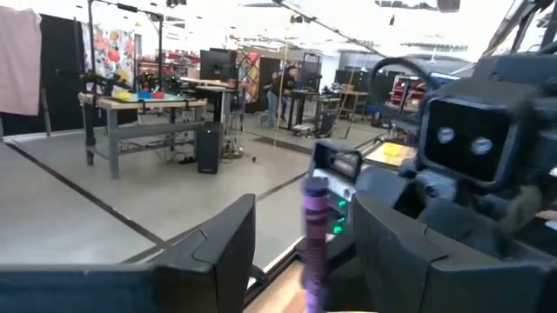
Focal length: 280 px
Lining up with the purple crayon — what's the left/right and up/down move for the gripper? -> Right by 0.0 inches / up by 0.7 inches
